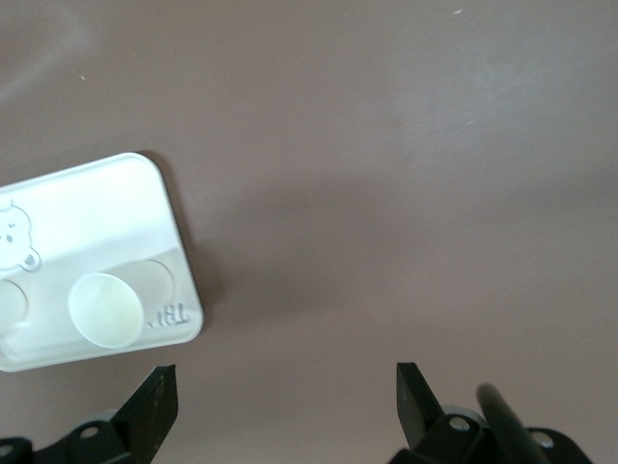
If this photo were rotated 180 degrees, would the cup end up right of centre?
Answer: yes
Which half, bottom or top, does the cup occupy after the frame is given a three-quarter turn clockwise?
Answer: bottom
